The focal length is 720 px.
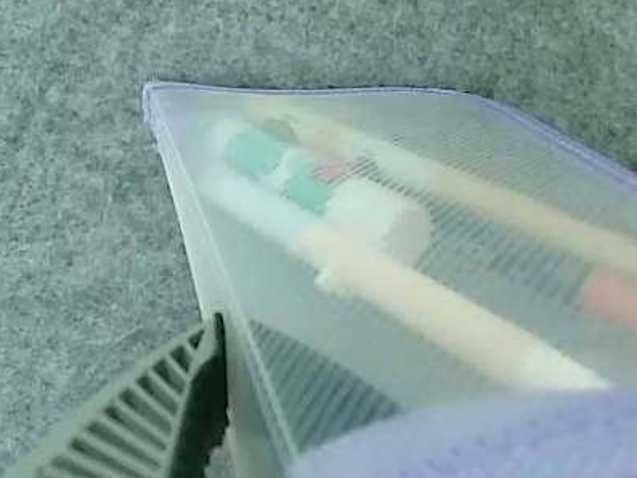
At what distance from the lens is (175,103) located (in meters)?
0.219

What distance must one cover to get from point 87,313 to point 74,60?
0.079m

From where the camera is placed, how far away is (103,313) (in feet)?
0.749

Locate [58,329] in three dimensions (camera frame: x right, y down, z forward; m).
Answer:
(-0.082, 0.029, 0.226)

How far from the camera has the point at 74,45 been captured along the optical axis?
0.218 meters

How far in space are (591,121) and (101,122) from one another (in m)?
0.168

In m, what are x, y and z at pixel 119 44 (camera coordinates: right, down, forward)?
(-0.062, -0.060, 0.221)

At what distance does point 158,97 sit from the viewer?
0.219m

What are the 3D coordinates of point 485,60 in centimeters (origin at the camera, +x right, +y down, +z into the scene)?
(5.7, -6.1, 24.9)

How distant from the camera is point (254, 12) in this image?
0.229 m

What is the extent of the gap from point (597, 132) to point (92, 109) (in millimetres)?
173

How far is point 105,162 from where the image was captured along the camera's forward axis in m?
0.224

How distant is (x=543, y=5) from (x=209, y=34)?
0.375 ft

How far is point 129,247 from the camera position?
0.748 feet

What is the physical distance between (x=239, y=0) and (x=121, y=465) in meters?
0.171

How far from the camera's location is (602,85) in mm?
259

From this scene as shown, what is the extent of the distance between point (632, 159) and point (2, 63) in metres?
0.215

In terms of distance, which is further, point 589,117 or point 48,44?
point 589,117

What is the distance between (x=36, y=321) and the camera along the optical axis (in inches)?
8.81
